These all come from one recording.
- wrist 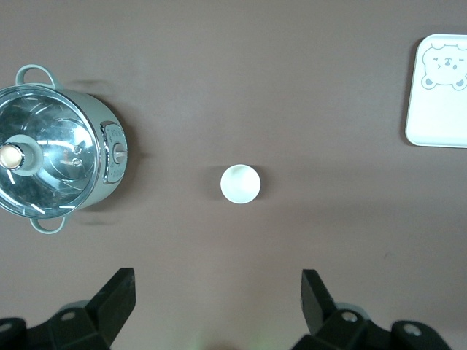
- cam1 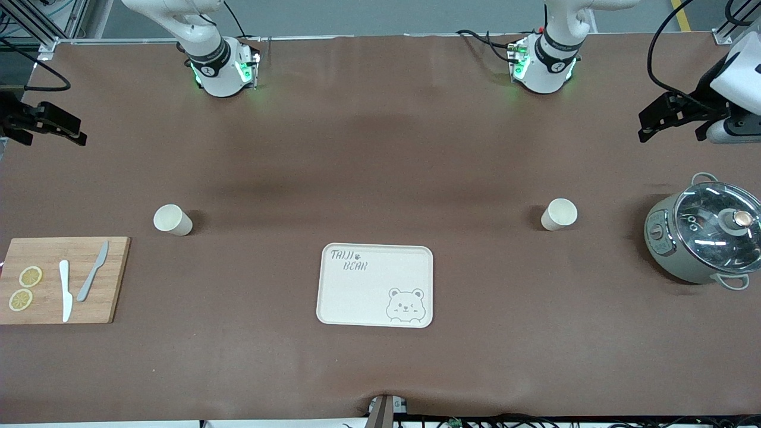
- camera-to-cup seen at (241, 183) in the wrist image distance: 21.5 in
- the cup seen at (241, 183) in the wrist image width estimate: 3.0 in
